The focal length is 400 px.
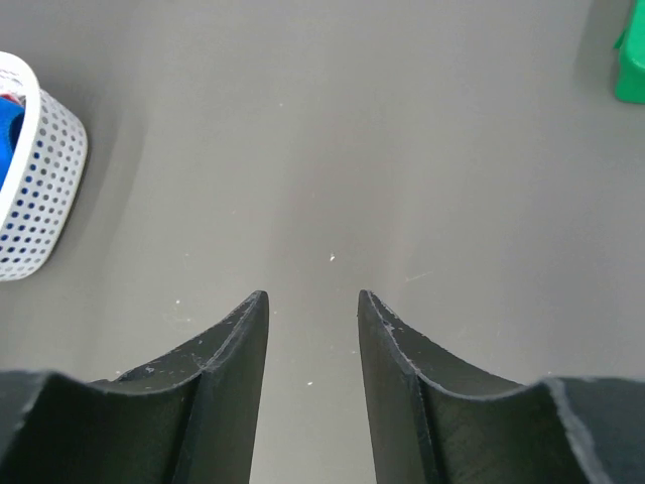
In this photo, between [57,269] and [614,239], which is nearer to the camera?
[614,239]

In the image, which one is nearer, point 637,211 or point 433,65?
point 637,211

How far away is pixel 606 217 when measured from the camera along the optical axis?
287 mm

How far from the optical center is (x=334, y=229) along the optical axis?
343 mm

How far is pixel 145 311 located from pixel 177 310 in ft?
0.12

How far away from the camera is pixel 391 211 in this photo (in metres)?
0.33

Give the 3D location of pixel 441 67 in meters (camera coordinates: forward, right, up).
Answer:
(0.341, 0.104, 0.155)

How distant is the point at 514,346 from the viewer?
0.29m

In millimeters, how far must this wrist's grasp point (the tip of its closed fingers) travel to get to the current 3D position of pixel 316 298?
189

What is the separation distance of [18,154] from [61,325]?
175 mm

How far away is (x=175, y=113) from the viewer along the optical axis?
41.3 centimetres

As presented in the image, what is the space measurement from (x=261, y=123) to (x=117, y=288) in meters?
0.22

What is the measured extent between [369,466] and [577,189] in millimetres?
265

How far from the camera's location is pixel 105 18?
1.533 feet

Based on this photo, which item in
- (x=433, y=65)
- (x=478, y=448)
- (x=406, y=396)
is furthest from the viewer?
(x=433, y=65)

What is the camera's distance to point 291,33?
0.39m

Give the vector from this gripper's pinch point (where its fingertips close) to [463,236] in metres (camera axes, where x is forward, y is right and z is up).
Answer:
(0.163, 0.115, 0.027)

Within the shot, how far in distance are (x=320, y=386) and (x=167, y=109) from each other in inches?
12.64

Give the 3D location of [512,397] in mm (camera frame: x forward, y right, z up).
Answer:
(40, 19, -15)

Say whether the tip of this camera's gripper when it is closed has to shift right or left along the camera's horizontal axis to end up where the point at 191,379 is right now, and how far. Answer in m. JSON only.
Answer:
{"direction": "left", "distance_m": 0.019}

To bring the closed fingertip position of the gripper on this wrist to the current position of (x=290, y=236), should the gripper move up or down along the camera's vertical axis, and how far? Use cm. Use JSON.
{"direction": "up", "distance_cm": 2.8}

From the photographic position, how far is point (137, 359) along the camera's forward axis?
1.231 feet

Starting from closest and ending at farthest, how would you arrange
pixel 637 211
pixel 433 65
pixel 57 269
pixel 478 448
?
pixel 478 448 < pixel 637 211 < pixel 433 65 < pixel 57 269

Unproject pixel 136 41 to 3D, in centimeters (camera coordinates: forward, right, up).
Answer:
(44.7, -21.3, 23.3)

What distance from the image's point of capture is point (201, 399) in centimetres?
6.3

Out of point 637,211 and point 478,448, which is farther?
point 637,211

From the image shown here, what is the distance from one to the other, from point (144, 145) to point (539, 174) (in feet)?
1.24
